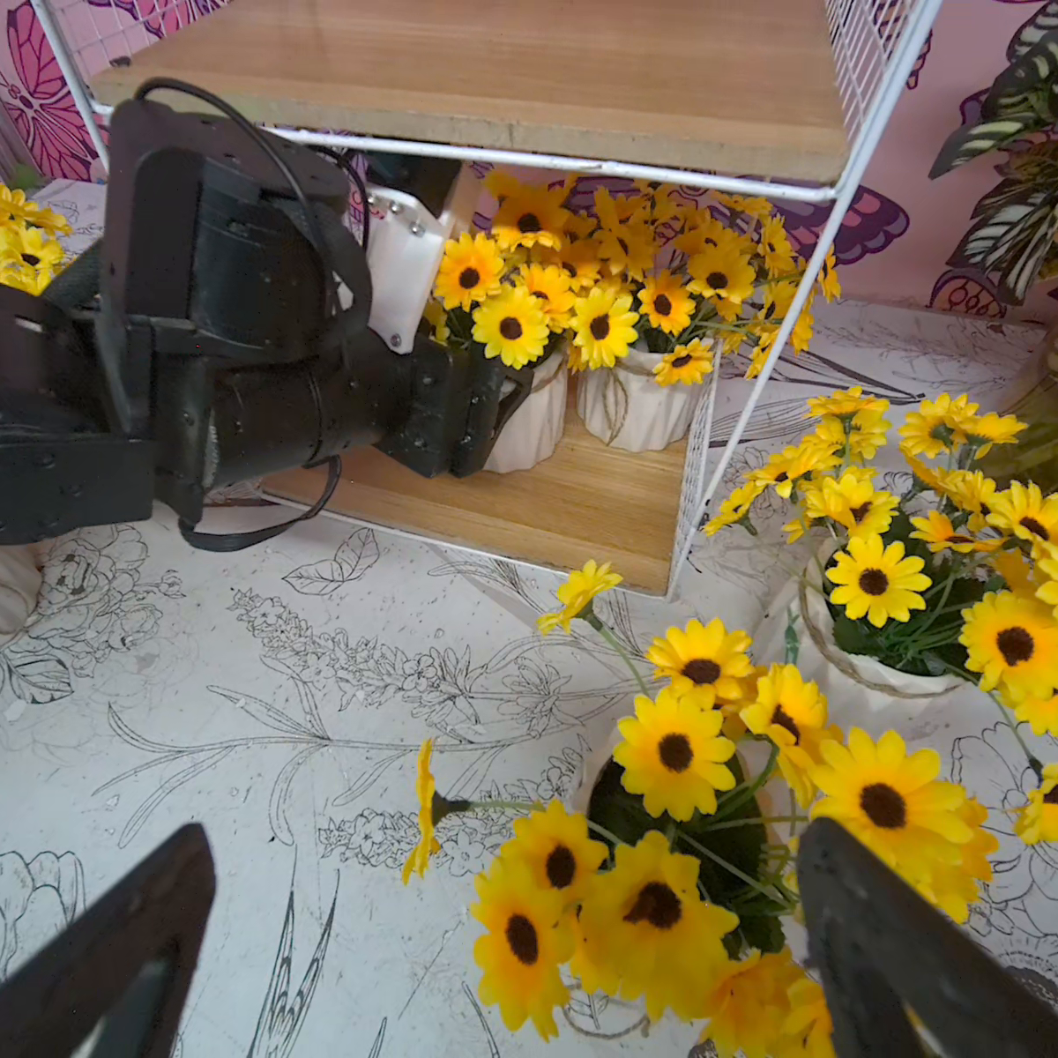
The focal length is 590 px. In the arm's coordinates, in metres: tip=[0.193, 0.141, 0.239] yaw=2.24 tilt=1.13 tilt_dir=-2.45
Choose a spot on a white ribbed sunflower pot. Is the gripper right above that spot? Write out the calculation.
White ribbed sunflower pot: at (529, 438)
Going straight down, the gripper lands at: (520, 925)
Offset right in the picture ≈ 0.006 m
Offset up in the picture ≈ 0.278 m
Picture right, in the arm's axes = (cos(yaw), sin(yaw)) = (cos(2.24), sin(2.24)) = (-0.620, 0.784)
Picture up, in the arm's axes = (-sin(yaw), cos(yaw)) = (-0.784, -0.620)
Move = offset right × picture right + offset up × picture up = 0.006 × (-0.620, 0.784) + 0.278 × (-0.784, -0.620) = (-0.222, -0.168) m
Goal = tip + move = (0.193, 0.141) + (-0.222, -0.168) = (-0.029, -0.027) m
Distance to move = √((-0.222)² + (-0.168)²) = 0.278 m
Lined up (within 0.02 m)? 0.278 ≥ 0.02, so no
